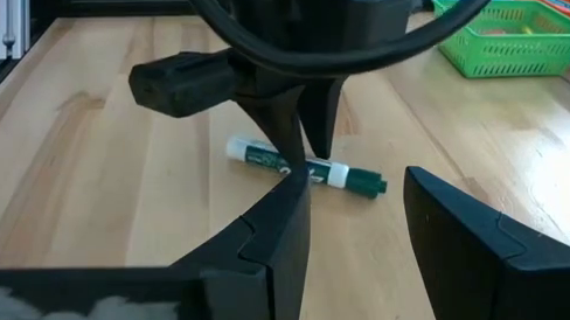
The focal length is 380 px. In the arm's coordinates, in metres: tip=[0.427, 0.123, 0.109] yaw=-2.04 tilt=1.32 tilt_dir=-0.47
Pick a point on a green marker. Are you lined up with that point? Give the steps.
Green marker: at (360, 181)
Going straight down, the gripper lands: below the picture
Error right in the picture ≈ 0.012 m
Error up in the picture ≈ 0.115 m
Picture right, in the arm's axes = (cos(yaw), sin(yaw)) = (cos(-2.04), sin(-2.04)) = (-0.452, -0.892)
Picture up, in the arm's axes = (-sin(yaw), cos(yaw)) = (0.892, -0.452)
Move = error right · picture right + error up · picture up = 0.012 · (-0.452, -0.892) + 0.115 · (0.892, -0.452) = (0.097, -0.063) m
New position = tip + move = (0.427, 0.123) + (0.097, -0.063) = (0.524, 0.060) m
Distance to move = √(0.097² + (-0.063)²) = 0.116 m
Lined up (within 0.02 m)? 0.116 ≥ 0.02, so no
